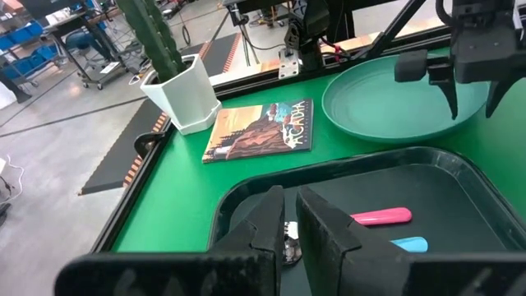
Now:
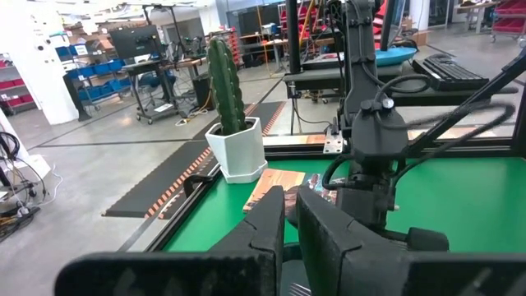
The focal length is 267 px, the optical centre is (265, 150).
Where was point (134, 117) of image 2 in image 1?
[81, 86]
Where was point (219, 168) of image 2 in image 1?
[170, 121]
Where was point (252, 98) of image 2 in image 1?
[204, 36]
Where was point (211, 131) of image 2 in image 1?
[147, 82]
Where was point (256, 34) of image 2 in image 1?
out of view
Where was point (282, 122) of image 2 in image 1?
[240, 56]
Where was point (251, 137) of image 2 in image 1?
[194, 78]
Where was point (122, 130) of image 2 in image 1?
[72, 102]
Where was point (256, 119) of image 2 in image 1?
[194, 56]
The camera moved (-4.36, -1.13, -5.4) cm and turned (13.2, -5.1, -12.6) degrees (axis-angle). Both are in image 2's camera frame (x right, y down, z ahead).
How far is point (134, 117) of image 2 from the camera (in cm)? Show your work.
Match in image 1: (81, 86)
Lens distortion: small
Without the rotation = (81, 86) rotated by (-13.2, 5.1, 12.6) degrees = (131, 118)
Shift in x = 131 − 134 = -3 px, too small to triangulate
Depth by eye ≈ 491.3 cm
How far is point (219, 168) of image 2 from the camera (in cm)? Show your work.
Match in image 1: (170, 121)
Lens distortion: small
Without the rotation = (170, 121) rotated by (-13.2, 5.1, 12.6) degrees = (198, 165)
Shift in x = 198 − 219 = -21 px
Pixels from centre = 198 − 265 = -67 px
Depth = (focal length × move right − pixels from centre × move ahead) / shift = (267 × (-4.36) − (-67) × (-5.4)) / (-21) = (-1164.12 − 361.8) / (-21) = -1525.92 / (-21) = 72.7 cm
